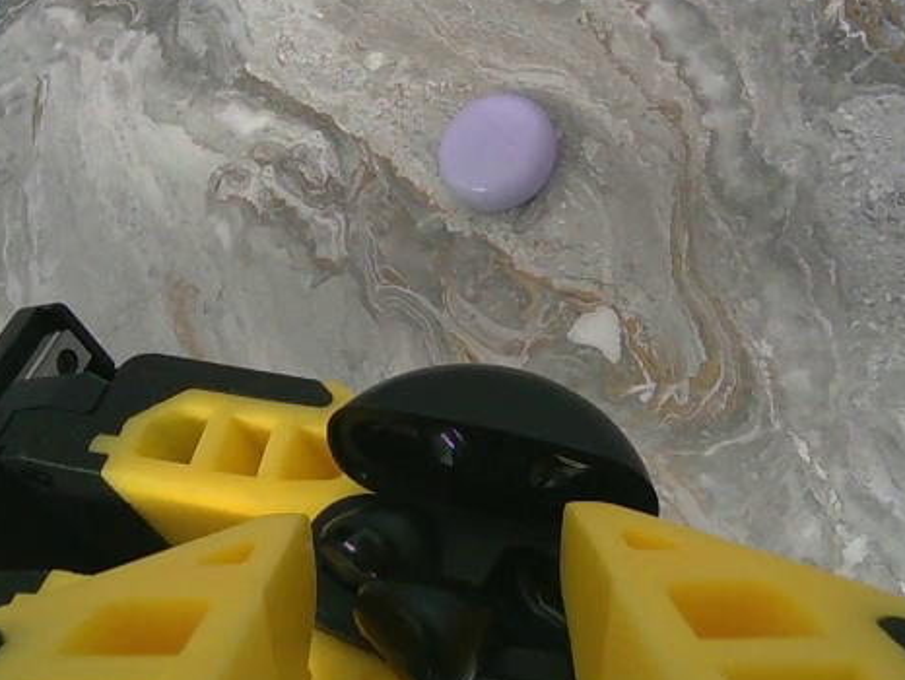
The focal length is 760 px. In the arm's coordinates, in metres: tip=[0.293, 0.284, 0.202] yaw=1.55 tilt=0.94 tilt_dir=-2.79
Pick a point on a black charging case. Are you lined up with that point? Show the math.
Black charging case: at (488, 449)
Spot straight below the gripper: (479, 546)
Offset right in the image ≈ 0.004 m
Offset up in the image ≈ 0.012 m
Image right, in the arm's axes = (cos(yaw), sin(yaw)) = (cos(1.55), sin(1.55)) = (0.021, 1.000)
Image up, in the arm's axes = (-sin(yaw), cos(yaw)) = (-1.000, 0.021)
Move = offset right × image right + offset up × image up = 0.004 × (0.021, 1.000) + 0.012 × (-1.000, 0.021) = (-0.012, 0.004) m
Target = tip + move = (0.293, 0.284) + (-0.012, 0.004) = (0.281, 0.288) m
Length of the move = √((-0.012)² + 0.004²) = 0.013 m
Lined up (within 0.02 m)? 0.013 < 0.02, so yes
